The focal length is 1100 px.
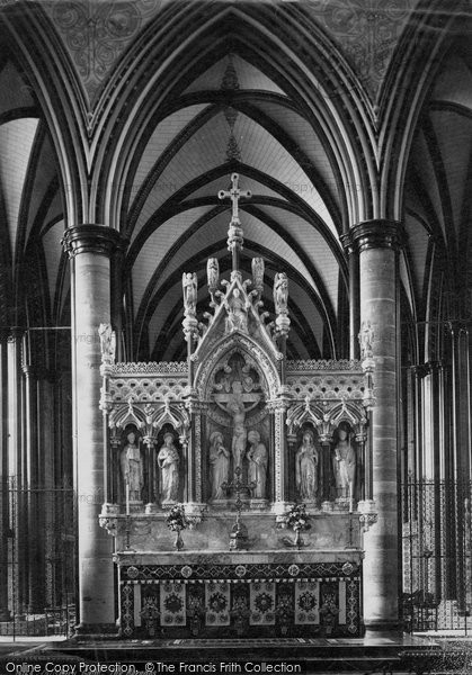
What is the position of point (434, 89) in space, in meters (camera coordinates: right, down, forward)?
(3.28, -4.11, 18.25)

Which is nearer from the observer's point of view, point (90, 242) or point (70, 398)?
point (90, 242)

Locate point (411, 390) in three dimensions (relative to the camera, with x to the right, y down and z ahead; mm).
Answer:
(4674, 1423, 29328)

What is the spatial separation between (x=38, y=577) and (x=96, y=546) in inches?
286

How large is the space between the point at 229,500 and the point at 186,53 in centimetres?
722

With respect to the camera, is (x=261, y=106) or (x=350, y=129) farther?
(x=261, y=106)

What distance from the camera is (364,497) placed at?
47.8ft

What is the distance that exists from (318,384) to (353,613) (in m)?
3.02

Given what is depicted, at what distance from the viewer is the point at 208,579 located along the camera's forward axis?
46.8ft

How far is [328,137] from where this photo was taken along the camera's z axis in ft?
57.2

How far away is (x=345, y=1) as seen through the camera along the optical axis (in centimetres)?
1653

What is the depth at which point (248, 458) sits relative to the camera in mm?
14633

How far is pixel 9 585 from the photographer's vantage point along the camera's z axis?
22.9 meters

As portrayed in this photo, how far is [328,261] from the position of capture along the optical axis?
89.2 ft

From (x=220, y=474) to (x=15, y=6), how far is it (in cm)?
780

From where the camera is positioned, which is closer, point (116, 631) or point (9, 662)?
point (9, 662)

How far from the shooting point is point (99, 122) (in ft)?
55.3

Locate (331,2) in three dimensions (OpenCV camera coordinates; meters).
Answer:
(1.44, -5.04, 16.58)

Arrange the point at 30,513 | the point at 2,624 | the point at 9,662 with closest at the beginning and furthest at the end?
the point at 9,662, the point at 2,624, the point at 30,513

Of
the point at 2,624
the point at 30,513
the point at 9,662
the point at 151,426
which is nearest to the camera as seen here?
the point at 9,662

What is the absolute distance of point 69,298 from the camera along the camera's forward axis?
83.1ft

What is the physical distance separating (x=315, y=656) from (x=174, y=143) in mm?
11273

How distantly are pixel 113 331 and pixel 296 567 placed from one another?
436 cm
